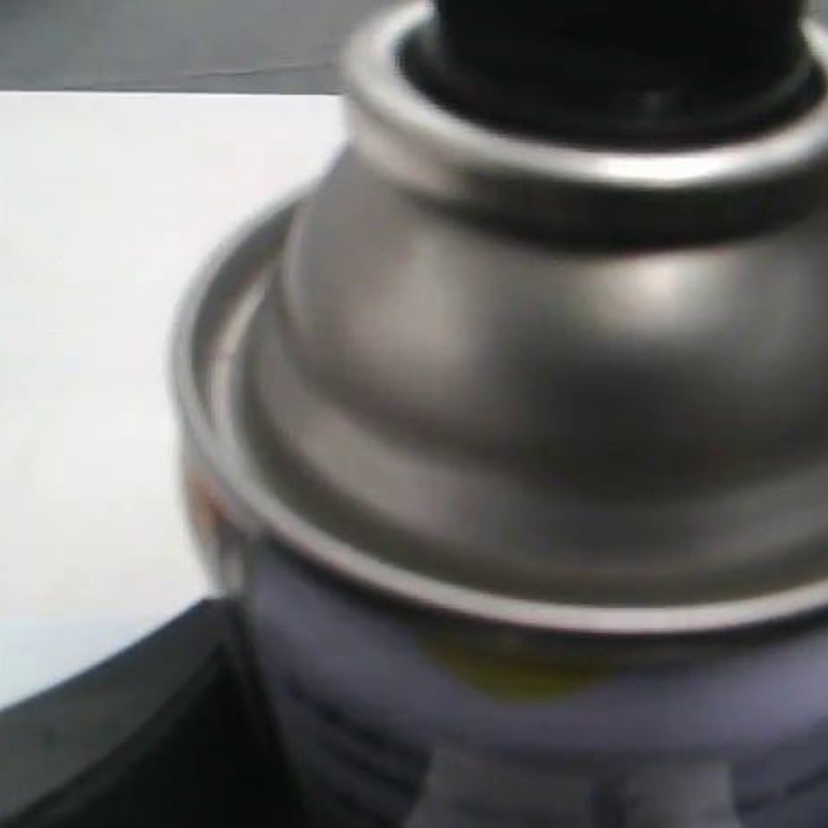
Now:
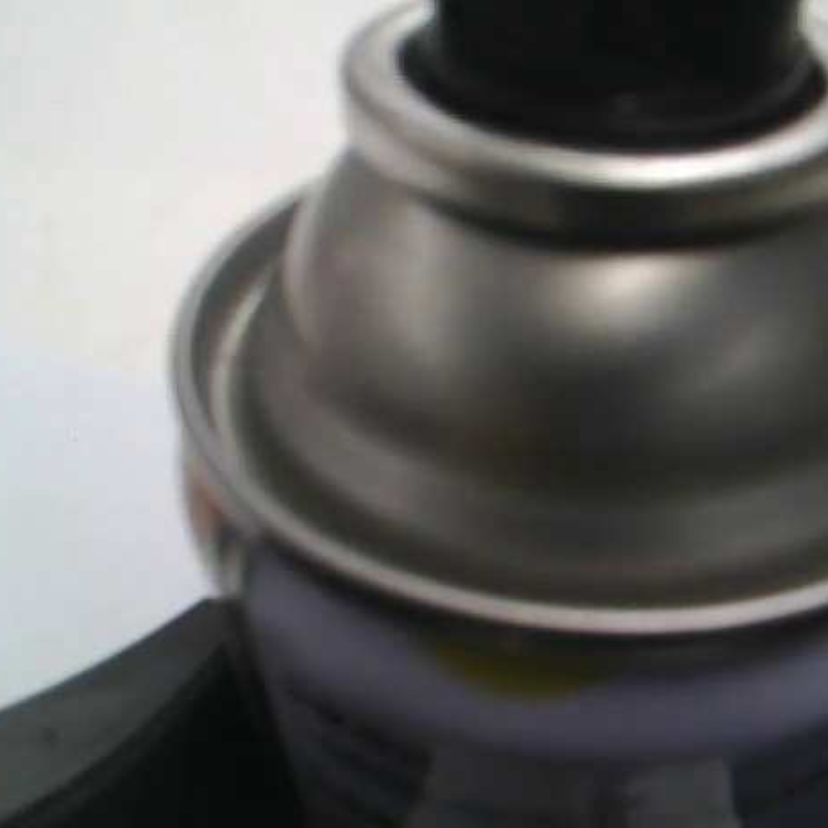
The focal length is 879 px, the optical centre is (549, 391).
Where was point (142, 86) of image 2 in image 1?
out of view
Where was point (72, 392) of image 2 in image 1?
[63, 636]
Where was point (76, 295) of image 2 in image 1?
[22, 553]
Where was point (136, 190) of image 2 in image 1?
[25, 440]
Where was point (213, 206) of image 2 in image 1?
[101, 437]
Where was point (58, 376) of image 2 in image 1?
[44, 626]
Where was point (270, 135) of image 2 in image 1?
[120, 355]
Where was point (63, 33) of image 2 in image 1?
out of view
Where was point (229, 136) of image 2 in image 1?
[84, 366]
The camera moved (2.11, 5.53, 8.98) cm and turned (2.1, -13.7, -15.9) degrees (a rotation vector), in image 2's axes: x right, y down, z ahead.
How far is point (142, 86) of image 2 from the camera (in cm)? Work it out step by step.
Same point in image 1: out of view, so can't triangulate
Depth by eye ~ 34.6 cm
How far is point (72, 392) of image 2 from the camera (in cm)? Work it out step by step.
Same point in image 1: (63, 636)
Lens distortion: small
With the camera's turn undone = (63, 636) rotated by (-2.1, 13.7, 15.9) degrees = (258, 542)
Parallax in x = 258 - 72 = 186 px
Pixels from centre = 258 - 549 = -291 px
Depth = (focal length * move right - pixels from centre * move ahead) / parallax = (879 * 2.11 - (-291) * 8.98) / 186 = (1854.69 - (-2613.18)) / 186 = 4467.87 / 186 = 24.0 cm
